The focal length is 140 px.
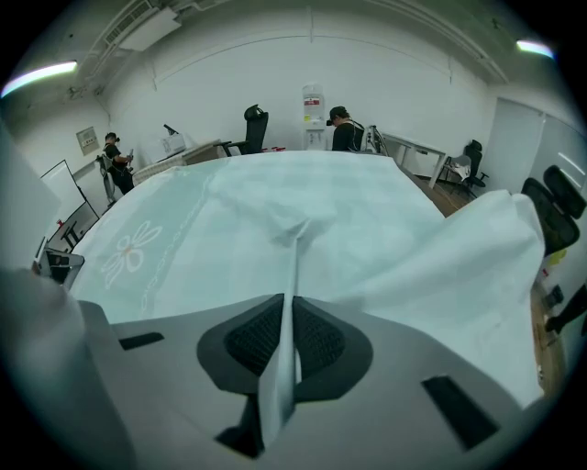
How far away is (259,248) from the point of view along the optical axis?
0.152m

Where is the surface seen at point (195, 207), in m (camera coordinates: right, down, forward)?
(-0.166, -0.040, 0.218)

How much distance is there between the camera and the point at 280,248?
151mm

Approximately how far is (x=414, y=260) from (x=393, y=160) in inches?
14.95

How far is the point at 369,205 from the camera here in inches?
7.59

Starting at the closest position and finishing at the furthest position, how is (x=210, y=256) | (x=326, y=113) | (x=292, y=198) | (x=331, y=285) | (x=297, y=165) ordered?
(x=331, y=285) < (x=210, y=256) < (x=292, y=198) < (x=297, y=165) < (x=326, y=113)

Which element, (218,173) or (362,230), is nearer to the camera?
(362,230)

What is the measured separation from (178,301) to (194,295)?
0.080 ft

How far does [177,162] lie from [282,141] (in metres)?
1.429

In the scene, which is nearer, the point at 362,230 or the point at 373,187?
the point at 362,230

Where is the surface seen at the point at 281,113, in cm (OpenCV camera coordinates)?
(-11.3, -163.8, 159.6)

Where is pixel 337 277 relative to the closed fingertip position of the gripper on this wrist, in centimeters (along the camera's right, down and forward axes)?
(5.5, -0.6, 2.2)

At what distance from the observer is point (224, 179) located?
29.1cm

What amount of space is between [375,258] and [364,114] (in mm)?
2399

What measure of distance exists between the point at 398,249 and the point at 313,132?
1966mm

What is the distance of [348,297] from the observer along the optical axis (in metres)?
0.117

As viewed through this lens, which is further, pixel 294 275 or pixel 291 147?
pixel 291 147

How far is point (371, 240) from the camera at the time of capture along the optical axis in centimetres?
14.9

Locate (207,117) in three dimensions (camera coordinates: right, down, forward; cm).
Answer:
(-125.3, -173.4, 159.6)

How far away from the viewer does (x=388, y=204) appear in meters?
0.195

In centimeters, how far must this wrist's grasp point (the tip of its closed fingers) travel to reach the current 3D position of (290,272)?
3.1

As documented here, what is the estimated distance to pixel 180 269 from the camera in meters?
0.138

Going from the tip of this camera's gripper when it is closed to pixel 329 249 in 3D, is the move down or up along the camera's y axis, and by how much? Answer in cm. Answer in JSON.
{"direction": "up", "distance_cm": 3.3}

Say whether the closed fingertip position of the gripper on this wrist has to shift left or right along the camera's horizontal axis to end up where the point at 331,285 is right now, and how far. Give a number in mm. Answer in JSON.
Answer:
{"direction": "right", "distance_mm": 48}

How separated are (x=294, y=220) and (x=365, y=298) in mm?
117

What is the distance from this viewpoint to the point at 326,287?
0.124 m

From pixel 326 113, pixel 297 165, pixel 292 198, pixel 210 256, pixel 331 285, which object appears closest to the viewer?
pixel 331 285
